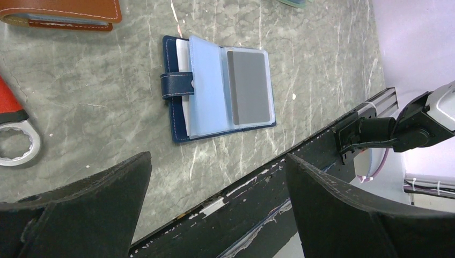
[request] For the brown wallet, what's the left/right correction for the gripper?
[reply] 4.2 in to the left
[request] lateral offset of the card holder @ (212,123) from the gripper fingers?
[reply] 0.4 in to the left
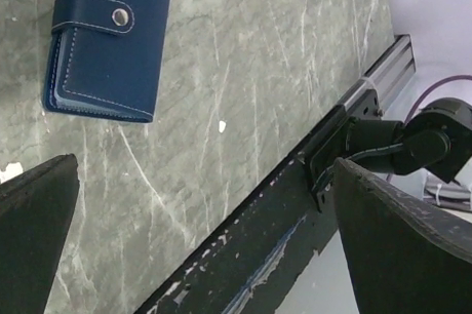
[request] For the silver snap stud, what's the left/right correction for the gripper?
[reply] 2.1 in to the left
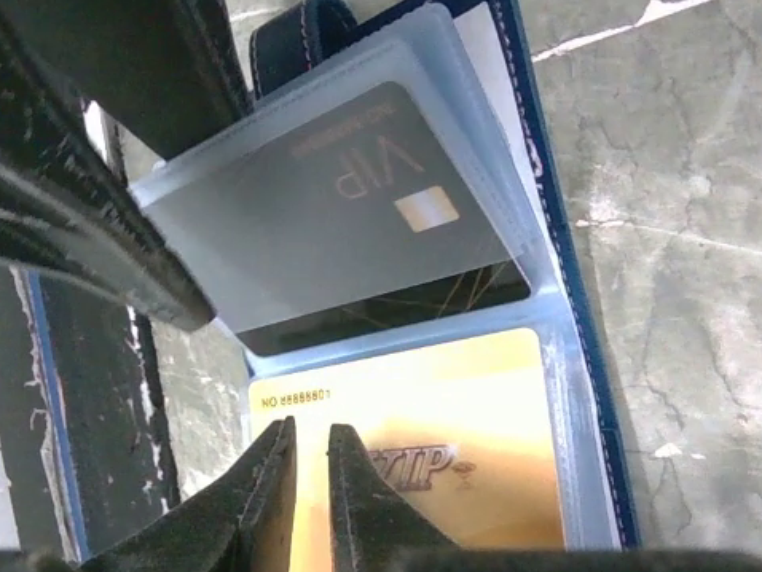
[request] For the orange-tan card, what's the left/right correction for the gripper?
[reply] 1.2 in to the right
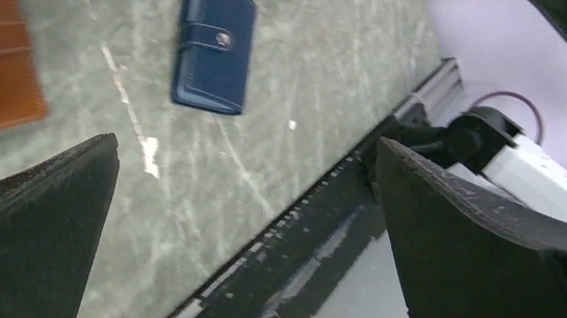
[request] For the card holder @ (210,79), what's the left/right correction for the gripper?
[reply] 1.5 in to the left
